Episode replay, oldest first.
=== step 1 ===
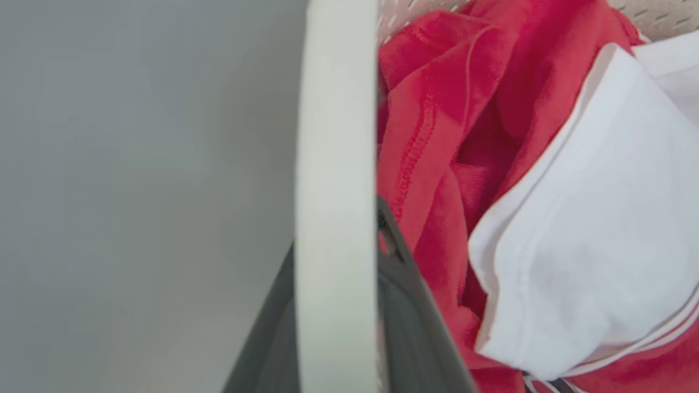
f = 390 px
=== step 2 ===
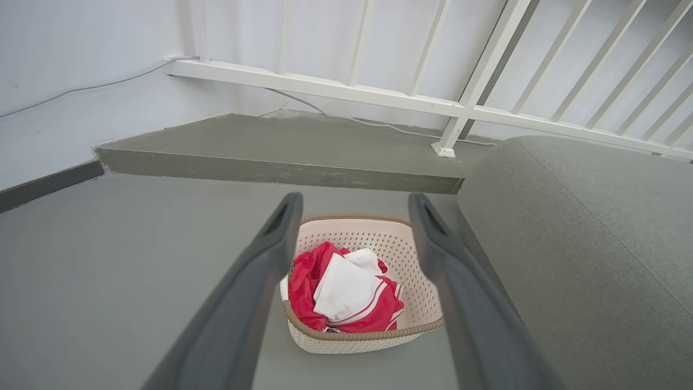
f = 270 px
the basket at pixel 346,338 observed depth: 14 in
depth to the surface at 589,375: 14 in
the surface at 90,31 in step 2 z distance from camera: 19 in
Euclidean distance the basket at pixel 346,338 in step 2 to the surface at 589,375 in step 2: 14 in
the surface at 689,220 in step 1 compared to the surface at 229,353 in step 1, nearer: the surface at 689,220 in step 1
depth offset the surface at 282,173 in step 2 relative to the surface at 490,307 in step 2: 27 in
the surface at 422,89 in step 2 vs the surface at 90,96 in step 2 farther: the surface at 422,89 in step 2
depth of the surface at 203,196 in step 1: 8 in
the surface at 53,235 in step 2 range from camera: 20 in
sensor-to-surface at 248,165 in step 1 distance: 8 in
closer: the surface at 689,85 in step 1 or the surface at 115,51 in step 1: the surface at 689,85 in step 1
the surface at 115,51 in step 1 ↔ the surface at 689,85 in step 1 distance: 11 in
